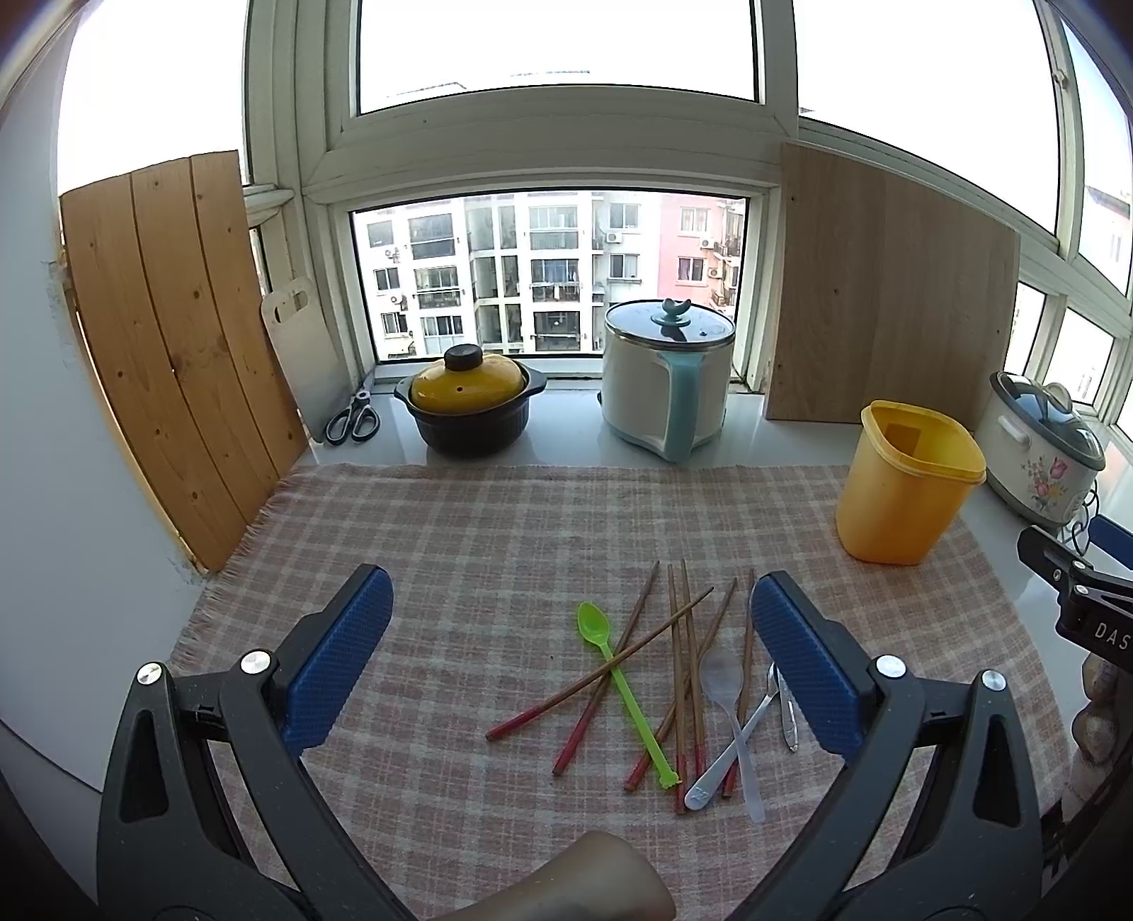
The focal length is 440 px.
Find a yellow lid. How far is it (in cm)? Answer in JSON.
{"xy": [466, 382], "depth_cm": 51.0}
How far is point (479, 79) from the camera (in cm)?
44.4
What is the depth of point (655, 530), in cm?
43.8
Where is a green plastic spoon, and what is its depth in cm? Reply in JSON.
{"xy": [592, 621], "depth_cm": 34.7}
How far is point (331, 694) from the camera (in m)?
0.071
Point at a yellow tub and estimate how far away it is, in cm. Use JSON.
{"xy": [914, 468], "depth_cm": 29.3}
